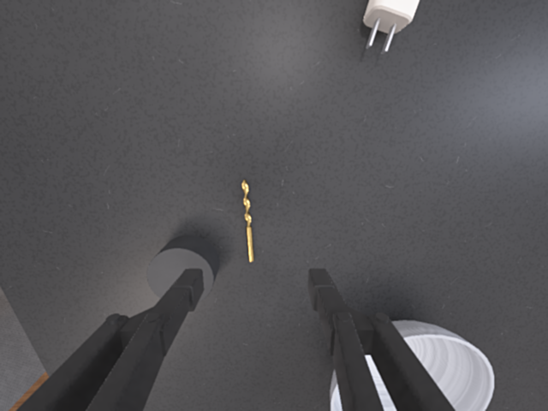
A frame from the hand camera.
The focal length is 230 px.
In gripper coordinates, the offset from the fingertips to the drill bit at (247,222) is 1 inch to the left, 0 inches up and 4 inches forward.
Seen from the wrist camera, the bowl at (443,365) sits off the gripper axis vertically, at 6 inches down.
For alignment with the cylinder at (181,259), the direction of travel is left.
